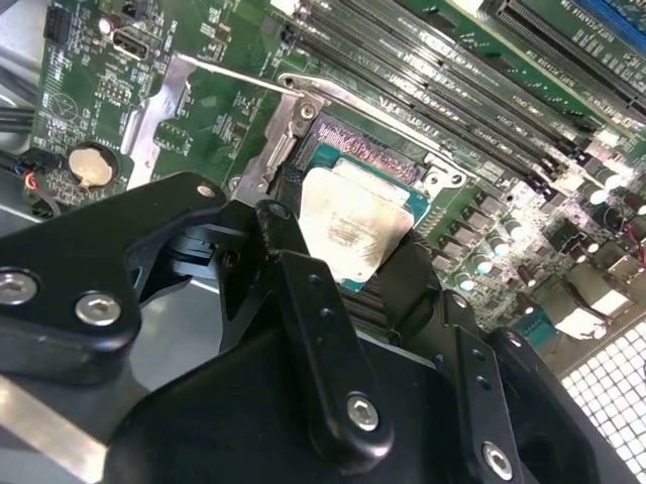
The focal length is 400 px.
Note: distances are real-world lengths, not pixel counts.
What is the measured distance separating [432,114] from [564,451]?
139 millimetres

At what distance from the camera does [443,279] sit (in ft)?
0.772

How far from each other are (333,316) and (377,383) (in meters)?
0.016

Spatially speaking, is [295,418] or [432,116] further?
[432,116]

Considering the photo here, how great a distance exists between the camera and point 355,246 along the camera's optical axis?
0.149 m

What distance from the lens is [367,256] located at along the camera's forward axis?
5.99 inches

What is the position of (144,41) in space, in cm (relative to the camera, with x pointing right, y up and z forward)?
(-7.0, 7.9, 15.9)

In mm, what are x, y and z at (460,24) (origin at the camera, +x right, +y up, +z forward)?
(50, 76, 141)

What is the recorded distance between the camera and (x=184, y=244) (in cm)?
10.1

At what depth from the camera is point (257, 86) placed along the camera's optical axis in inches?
6.89

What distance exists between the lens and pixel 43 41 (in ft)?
0.581

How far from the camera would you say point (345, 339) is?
7.4 cm

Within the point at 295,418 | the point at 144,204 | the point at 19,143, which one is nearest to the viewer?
the point at 295,418

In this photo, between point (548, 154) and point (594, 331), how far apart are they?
0.105m

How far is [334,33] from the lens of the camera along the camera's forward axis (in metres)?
0.161

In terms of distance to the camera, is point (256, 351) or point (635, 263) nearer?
point (256, 351)

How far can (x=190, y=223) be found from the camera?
93 mm

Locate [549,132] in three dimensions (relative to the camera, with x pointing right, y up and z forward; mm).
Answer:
(105, 50, 183)

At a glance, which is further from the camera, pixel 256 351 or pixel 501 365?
pixel 501 365

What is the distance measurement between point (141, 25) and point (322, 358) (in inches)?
6.31

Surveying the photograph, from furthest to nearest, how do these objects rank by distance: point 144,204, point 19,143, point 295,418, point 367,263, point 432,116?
1. point 19,143
2. point 432,116
3. point 367,263
4. point 144,204
5. point 295,418

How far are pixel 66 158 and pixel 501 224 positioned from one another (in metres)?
0.225

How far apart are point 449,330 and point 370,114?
0.113 m
